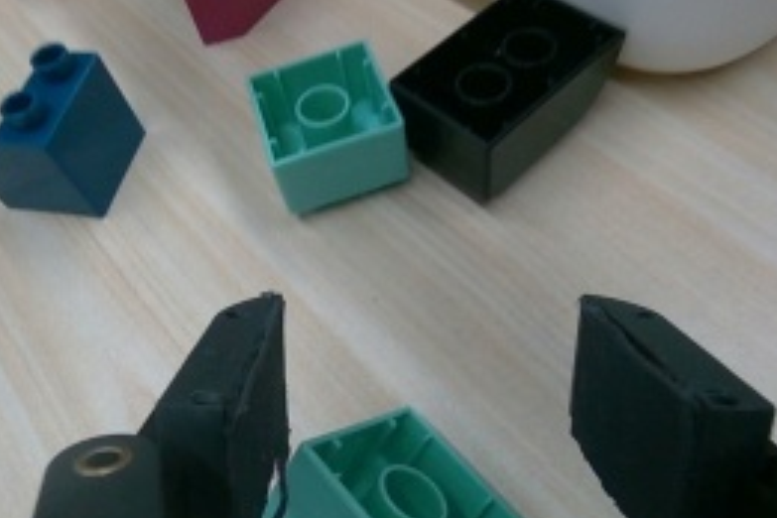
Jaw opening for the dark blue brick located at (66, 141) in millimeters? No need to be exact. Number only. 34
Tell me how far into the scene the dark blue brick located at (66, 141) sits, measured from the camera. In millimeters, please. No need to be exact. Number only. 156
